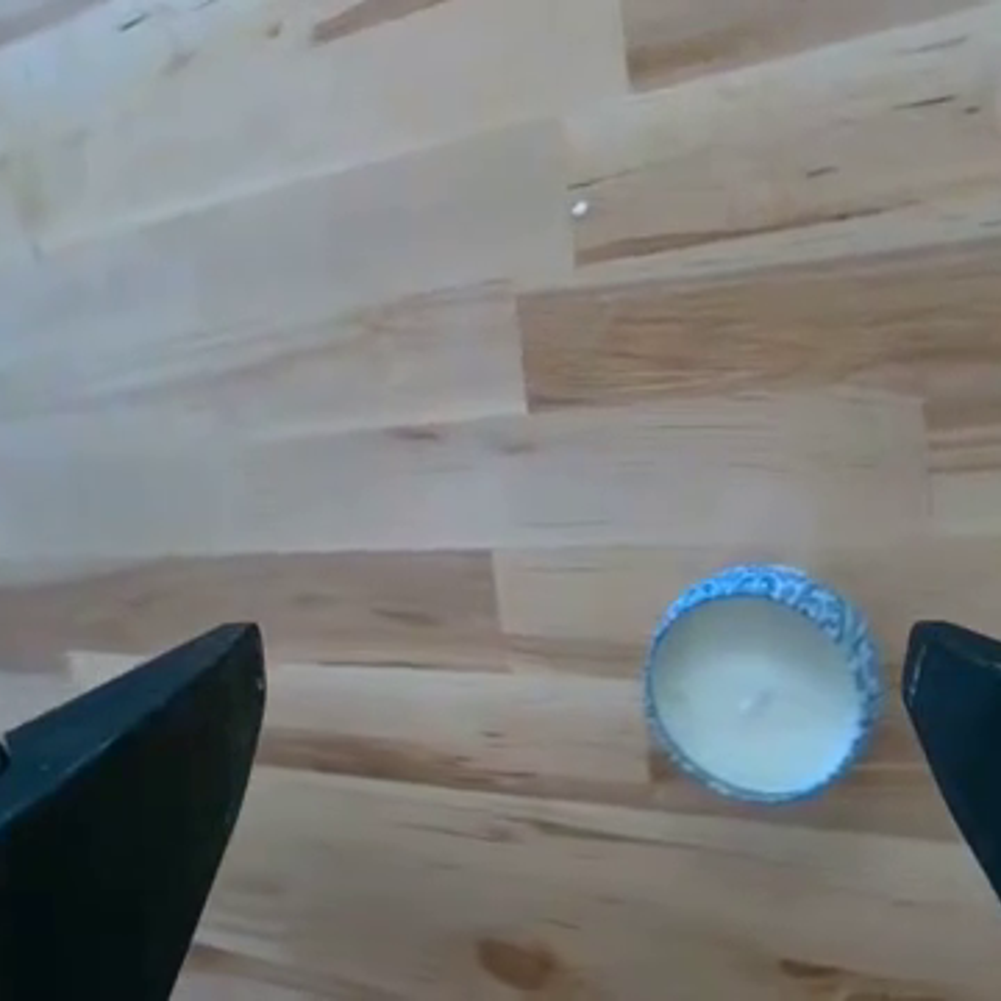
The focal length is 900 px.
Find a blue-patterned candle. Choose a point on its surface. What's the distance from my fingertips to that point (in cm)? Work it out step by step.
Where the fingertips would meet: at (604, 653), depth ≈ 10.9 cm
Blue-patterned candle: at (757, 682), depth ≈ 24.6 cm
Ahead = object depth − fingertip depth = 24.6 − 10.9 = 13.7 cm
Right of the fingertips ≈ 5.5 cm
Down from the fingertips ≈ 3.1 cm
Distance = √(ahead² + right² + down²) = √(13.7² + 5.5² + 3.1²) = 15.1 cm
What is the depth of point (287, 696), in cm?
36.0
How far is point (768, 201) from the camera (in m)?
0.25
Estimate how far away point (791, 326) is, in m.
0.26
